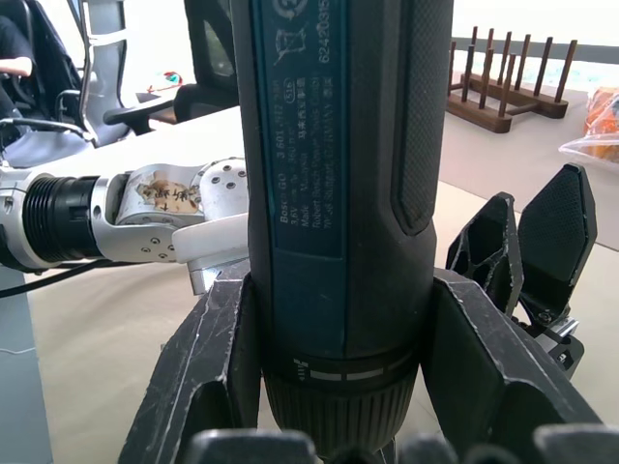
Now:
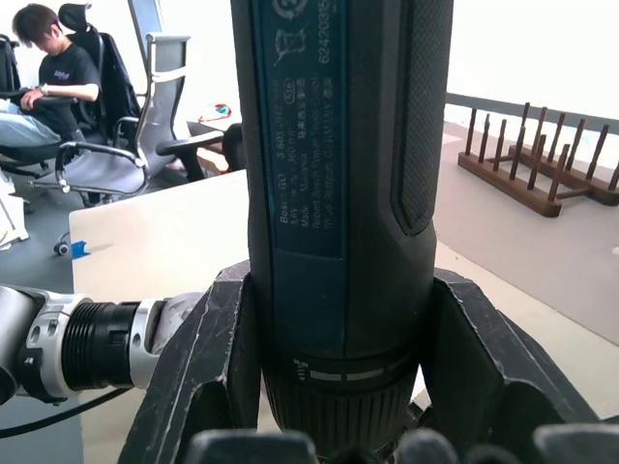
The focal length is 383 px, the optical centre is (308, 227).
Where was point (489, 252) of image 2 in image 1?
[444, 167]
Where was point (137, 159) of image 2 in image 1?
[85, 132]
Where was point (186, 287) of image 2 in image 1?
hidden
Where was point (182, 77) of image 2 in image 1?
[123, 41]
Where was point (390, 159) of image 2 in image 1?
on the gripper
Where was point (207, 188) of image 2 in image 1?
[158, 140]
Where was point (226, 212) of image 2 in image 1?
[179, 158]
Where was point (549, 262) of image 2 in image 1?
[501, 169]
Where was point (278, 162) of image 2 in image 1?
on the gripper
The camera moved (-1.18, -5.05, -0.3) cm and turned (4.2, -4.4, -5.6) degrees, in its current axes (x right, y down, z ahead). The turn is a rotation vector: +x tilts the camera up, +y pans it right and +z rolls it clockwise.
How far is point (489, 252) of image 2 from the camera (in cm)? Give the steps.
Same point in image 1: (444, 167)
Lens distortion: small
Corrected for the turn = (444, 167) rotated by (-4.2, 4.4, 5.6) degrees = (481, 209)
Disparity in y = 209 − 252 = -43 px
Pixels from centre = 209 − 227 = -18 px
Depth = (focal length × move down − pixels from centre × move ahead) / disparity = (383 × (-5.05) − (-18) × (-0.3)) / (-43) = (-1934.15 − 5.4) / (-43) = -1939.55 / (-43) = 45.1 cm
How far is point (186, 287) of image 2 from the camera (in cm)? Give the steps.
Same point in image 1: hidden, so can't triangulate
Depth ≈ 41.2 cm
